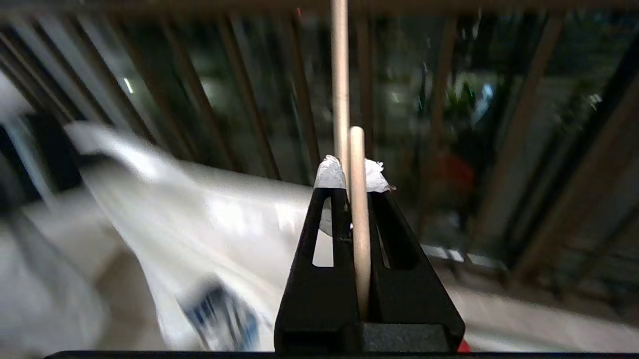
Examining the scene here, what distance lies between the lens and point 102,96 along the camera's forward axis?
0.882 meters

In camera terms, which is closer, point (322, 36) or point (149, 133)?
point (322, 36)

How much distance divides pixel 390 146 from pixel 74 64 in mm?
816

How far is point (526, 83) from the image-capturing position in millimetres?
494

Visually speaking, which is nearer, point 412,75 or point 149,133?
point 412,75

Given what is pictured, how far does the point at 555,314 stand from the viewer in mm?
848

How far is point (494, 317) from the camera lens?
876 millimetres

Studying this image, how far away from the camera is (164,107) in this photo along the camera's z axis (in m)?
0.815

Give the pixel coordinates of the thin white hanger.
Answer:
(359, 220)

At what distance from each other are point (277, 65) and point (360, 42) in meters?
0.172

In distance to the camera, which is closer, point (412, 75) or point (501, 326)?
point (412, 75)

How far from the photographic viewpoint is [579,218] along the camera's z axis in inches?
25.21

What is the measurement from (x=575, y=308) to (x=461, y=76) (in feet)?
2.438

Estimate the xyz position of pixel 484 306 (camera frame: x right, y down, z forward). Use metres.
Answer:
(0.461, 0.361, 0.897)

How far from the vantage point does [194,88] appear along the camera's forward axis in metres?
0.730

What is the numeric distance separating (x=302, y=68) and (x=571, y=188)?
54.3 cm

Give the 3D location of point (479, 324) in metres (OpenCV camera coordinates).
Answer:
(0.435, 0.403, 0.877)

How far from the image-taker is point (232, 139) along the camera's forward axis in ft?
2.744
